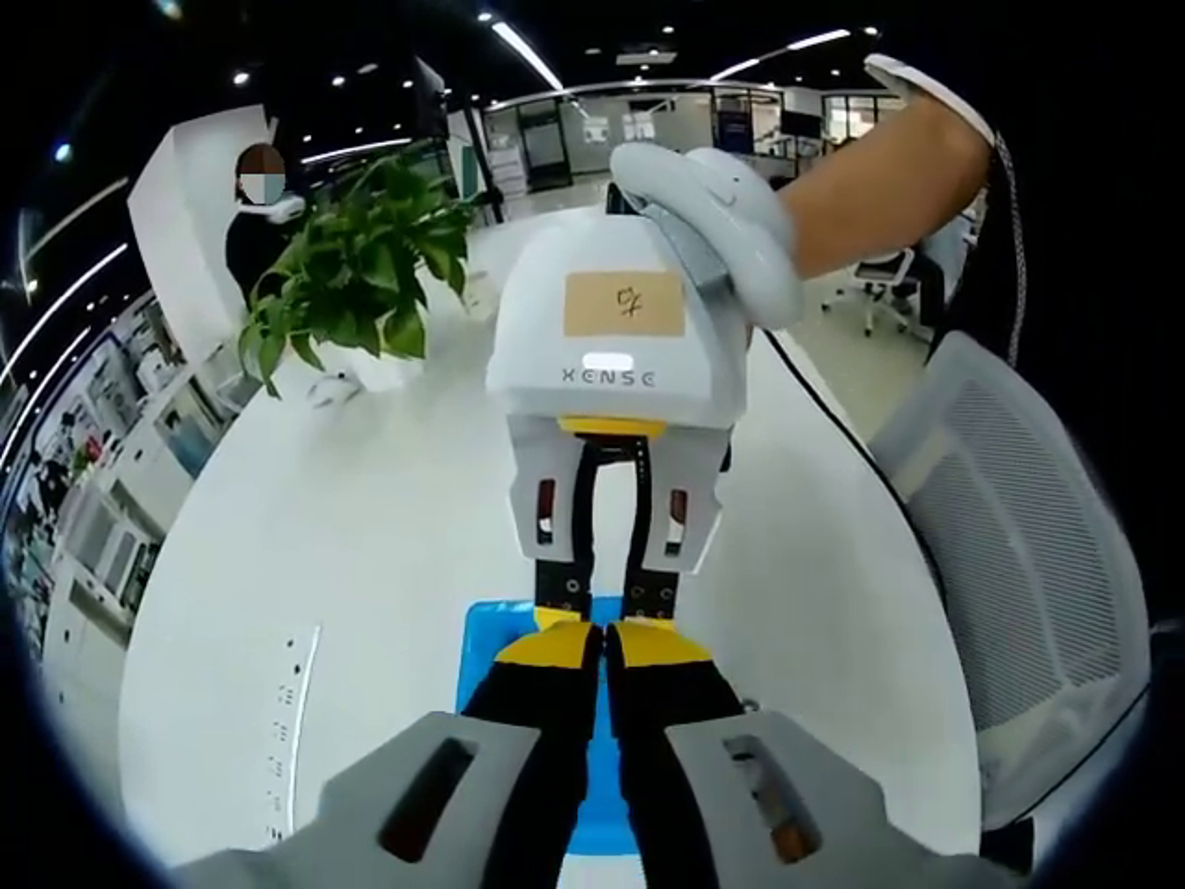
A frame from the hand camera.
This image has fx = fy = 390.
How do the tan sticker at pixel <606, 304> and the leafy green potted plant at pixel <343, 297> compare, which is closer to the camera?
The tan sticker.
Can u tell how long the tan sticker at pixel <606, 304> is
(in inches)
Around 1.0in.
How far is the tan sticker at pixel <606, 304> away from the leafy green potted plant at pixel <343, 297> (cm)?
Around 48.1cm.
